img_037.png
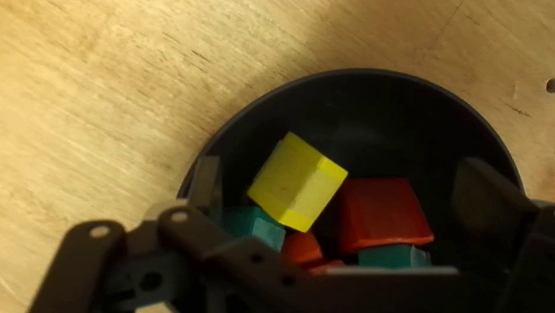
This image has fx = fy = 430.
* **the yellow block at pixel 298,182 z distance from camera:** 21.9 centimetres
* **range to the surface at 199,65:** 23.9 centimetres
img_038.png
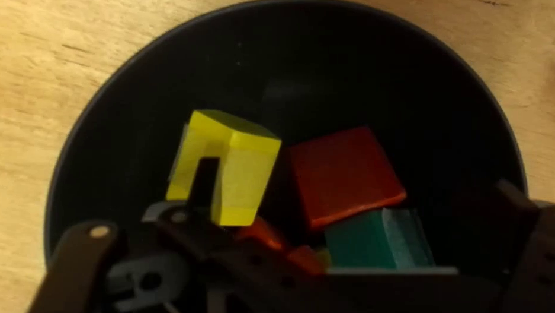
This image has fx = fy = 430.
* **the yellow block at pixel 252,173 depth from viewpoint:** 17.3 centimetres
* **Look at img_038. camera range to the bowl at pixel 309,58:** 18.4 centimetres
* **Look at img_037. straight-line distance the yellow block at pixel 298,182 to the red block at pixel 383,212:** 5.6 centimetres
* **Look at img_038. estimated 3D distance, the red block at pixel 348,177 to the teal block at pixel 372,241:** 2.9 centimetres
